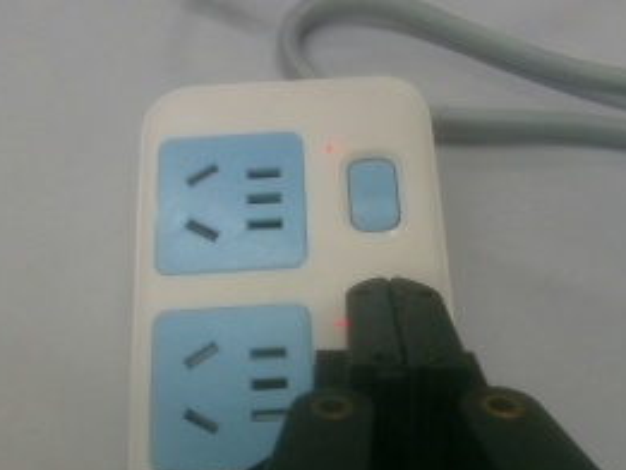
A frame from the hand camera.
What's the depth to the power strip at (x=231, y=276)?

Looks like 11.5 cm.

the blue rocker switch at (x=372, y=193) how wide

My estimate is 1.1 cm.

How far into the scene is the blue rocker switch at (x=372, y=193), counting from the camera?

Estimated at 12.1 cm.

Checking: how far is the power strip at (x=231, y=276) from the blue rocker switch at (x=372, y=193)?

Best guess: 3.7 cm.

